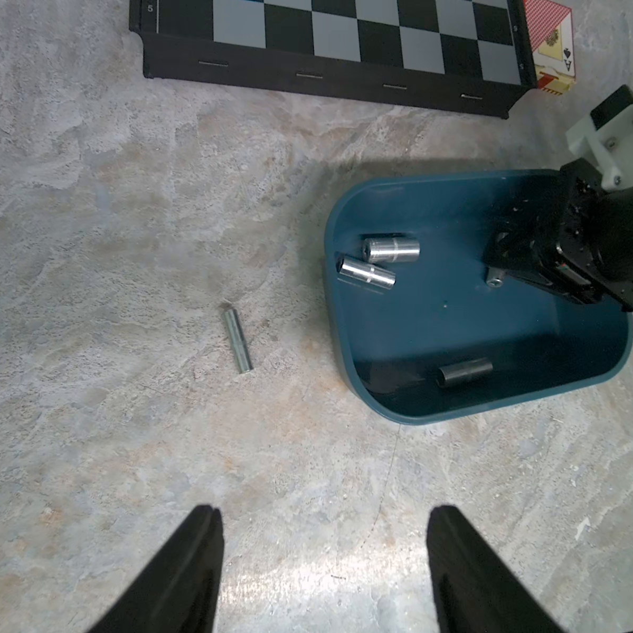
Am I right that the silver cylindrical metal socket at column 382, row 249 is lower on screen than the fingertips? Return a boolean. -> False.
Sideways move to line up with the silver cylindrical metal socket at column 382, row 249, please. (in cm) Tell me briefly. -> 4.8 centimeters to the right or so.
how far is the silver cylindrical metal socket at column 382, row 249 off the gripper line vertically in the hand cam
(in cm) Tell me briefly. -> 0.3 centimeters up.
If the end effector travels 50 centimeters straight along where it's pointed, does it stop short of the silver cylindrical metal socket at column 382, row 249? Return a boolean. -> False
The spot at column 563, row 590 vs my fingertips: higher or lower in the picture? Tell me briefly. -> The spot at column 563, row 590 is lower in the picture.
